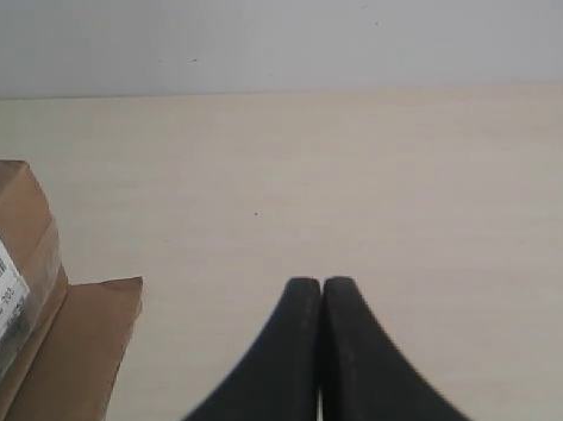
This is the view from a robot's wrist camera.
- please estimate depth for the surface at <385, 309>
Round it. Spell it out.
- Fifteen inches.
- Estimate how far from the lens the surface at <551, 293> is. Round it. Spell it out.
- Sixteen inches.
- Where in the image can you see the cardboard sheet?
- <72, 372>
